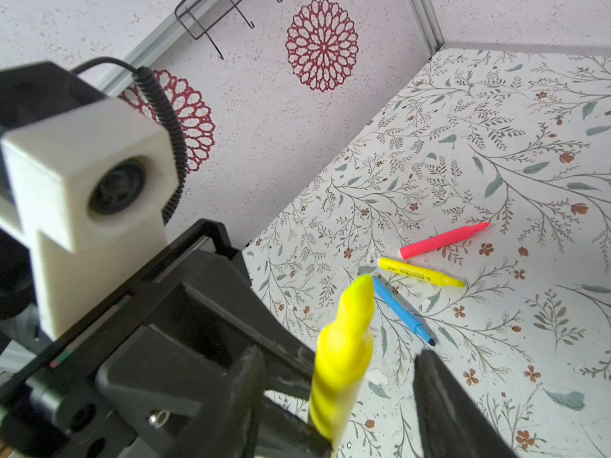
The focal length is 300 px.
Is a right pan the correct fix for the red pen seen at <442, 240> being off-centre? -> Yes
If a tool sits on the right side of the red pen seen at <442, 240> in the camera's view and pushes it sideways, will the red pen seen at <442, 240> move away from the gripper? -> No
